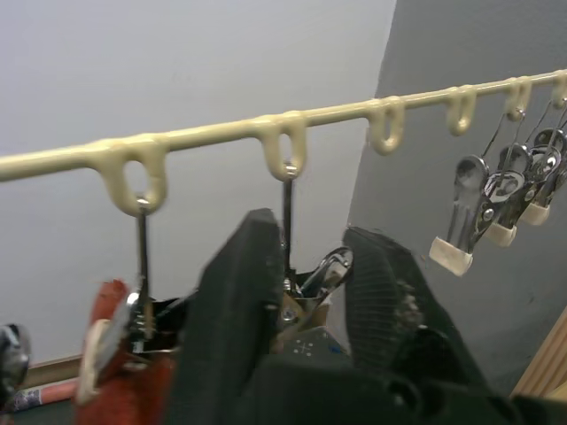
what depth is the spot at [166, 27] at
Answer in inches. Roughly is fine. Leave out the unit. 24
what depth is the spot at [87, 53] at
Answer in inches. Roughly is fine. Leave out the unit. 22
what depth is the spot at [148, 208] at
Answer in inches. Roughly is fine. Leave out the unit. 4
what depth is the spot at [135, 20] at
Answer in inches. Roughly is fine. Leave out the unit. 23
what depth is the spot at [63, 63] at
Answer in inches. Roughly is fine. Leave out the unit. 22
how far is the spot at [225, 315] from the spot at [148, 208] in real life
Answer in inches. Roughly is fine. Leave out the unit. 2
